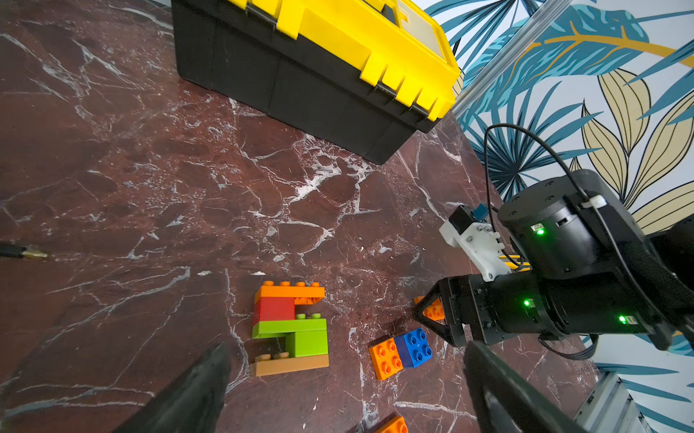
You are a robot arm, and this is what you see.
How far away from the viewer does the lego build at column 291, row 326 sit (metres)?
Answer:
0.221 metres.
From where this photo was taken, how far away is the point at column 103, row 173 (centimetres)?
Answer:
Roughly 23.0 centimetres.
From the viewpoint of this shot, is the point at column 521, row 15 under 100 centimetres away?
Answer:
Yes
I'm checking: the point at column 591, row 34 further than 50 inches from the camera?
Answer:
No
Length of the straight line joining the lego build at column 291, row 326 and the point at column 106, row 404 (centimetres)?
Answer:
Straight line: 13.2 centimetres.
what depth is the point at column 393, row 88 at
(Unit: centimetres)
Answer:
The point at column 393, row 88 sits about 30.1 centimetres away.
